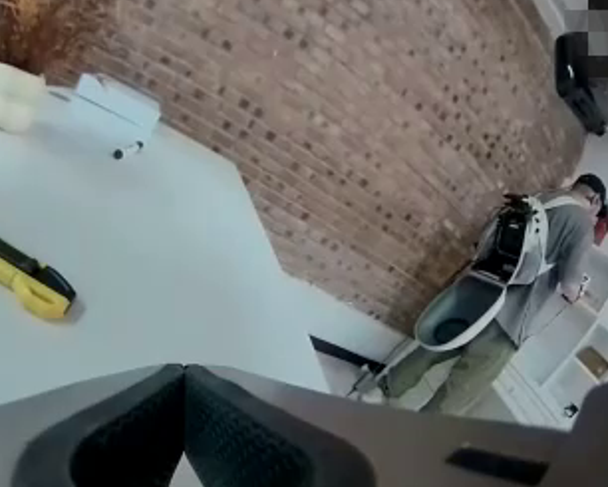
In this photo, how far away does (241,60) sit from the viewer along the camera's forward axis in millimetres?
1128

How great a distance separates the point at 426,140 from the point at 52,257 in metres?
1.754

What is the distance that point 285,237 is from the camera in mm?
1590

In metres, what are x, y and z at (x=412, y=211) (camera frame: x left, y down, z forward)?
(-0.613, -0.170, 1.788)

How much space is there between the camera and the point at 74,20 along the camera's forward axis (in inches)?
8.21

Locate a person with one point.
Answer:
[533, 271]

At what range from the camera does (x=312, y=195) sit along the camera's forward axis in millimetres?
1531

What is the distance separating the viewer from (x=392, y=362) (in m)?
2.226

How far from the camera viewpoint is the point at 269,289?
0.390 m

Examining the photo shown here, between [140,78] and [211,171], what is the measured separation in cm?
67.5

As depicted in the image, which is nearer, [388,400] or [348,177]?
[348,177]

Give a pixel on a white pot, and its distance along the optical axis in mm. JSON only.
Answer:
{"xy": [4, 96], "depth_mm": 202}

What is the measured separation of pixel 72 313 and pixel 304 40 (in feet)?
4.560

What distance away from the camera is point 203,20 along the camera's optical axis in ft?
3.271

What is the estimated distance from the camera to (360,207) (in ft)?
5.439

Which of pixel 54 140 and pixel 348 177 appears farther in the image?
pixel 348 177

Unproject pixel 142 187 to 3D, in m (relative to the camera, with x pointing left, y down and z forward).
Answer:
(0.224, -0.079, 0.379)

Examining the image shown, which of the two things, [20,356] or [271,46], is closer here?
[20,356]

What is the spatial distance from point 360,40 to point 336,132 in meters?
0.433
